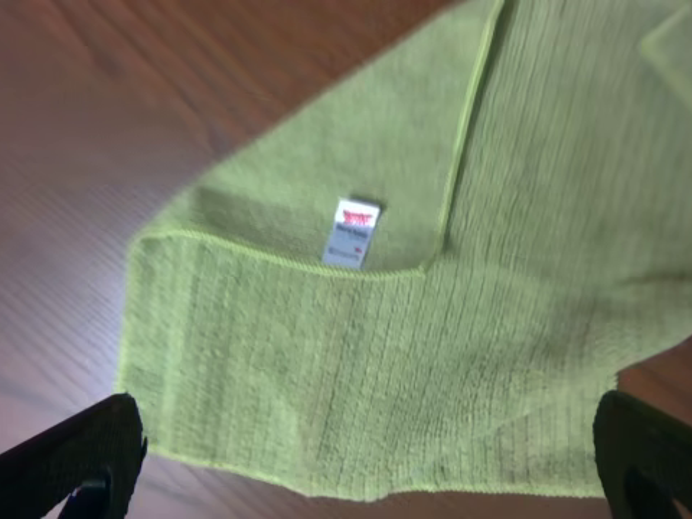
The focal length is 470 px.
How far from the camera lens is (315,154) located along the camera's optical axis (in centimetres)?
25.6

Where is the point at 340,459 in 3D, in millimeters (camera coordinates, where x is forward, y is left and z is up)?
(273, 3, -116)

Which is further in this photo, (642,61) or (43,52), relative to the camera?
(43,52)

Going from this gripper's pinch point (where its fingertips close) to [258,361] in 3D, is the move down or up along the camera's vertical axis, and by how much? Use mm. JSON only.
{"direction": "down", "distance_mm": 25}

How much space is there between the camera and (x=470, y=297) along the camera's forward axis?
0.831 feet

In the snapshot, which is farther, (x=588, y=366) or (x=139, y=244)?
(x=139, y=244)

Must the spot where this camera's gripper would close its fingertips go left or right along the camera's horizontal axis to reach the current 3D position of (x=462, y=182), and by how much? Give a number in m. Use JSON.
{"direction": "right", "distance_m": 0.059}

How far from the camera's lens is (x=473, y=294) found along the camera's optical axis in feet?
0.830

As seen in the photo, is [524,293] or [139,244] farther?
[139,244]

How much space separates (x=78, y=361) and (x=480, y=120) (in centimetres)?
27.4

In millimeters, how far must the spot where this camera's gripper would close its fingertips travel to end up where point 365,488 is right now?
204

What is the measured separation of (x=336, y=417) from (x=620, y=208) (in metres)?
0.192

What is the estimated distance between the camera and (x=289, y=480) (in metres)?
0.279

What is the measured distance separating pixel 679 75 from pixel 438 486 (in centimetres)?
25.3

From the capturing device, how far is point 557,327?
0.249m

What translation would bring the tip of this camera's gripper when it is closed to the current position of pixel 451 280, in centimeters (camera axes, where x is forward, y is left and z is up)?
(15.9, -5.5, 2.3)

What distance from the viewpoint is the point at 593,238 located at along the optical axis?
0.791ft

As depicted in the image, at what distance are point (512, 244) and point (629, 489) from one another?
17.6 cm

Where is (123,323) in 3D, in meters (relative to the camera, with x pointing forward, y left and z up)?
(0.282, 0.133, -0.038)

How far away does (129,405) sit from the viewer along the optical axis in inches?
3.66

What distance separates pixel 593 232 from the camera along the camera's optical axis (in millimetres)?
241

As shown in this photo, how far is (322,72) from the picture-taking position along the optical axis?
0.250 meters

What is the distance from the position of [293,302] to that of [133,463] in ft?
0.570

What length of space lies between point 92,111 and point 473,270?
23.3 centimetres

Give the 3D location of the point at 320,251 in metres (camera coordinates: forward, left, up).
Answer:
(0.261, 0.014, 0.004)
